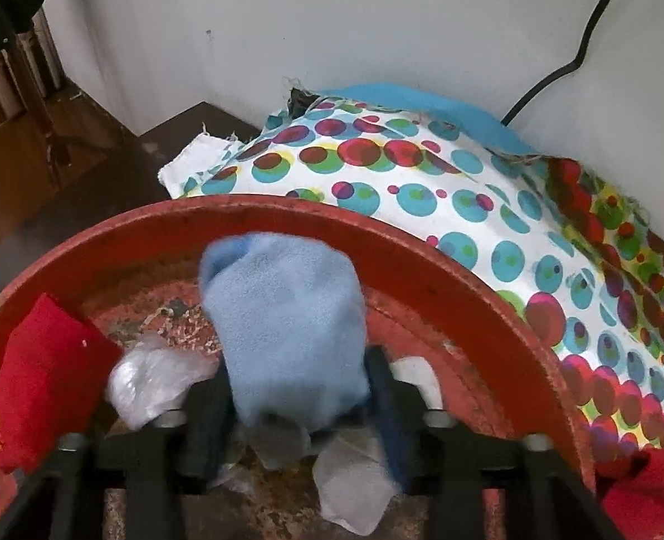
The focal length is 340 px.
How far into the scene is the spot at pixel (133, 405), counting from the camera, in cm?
About 10.6cm.
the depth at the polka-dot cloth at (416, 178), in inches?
Looks like 7.8in.
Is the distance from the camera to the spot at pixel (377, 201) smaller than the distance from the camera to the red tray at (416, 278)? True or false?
False.
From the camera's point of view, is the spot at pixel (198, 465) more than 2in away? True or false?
True.
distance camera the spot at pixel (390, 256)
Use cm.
The camera is 16.0cm from the spot at pixel (390, 256).
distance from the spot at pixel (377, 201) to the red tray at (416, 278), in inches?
They're about 2.1in apart.
